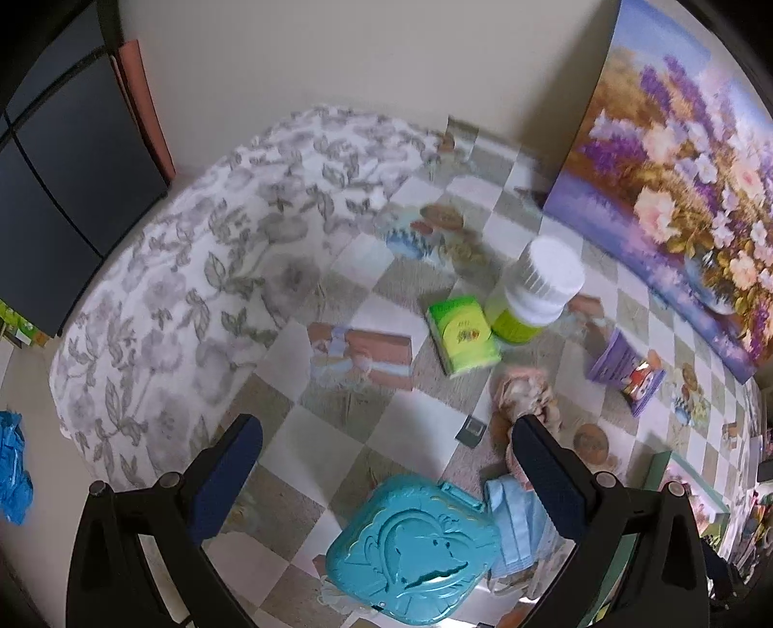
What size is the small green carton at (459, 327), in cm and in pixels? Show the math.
Physical span ~ 6.3 cm
Edge pixels: (450, 299), (474, 369)
Apparent span = sqrt((474 - 450)**2 + (369 - 299)**2) = 74 px
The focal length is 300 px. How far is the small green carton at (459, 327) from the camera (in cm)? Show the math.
Distance = focal length * physical span / apparent span = 300 * 6.3 / 74 = 25.5 cm
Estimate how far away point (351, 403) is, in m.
0.235
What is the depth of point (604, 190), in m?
0.273
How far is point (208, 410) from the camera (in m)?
0.224
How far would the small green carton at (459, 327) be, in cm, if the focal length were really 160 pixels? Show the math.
Distance = focal length * physical span / apparent span = 160 * 6.3 / 74 = 13.6 cm
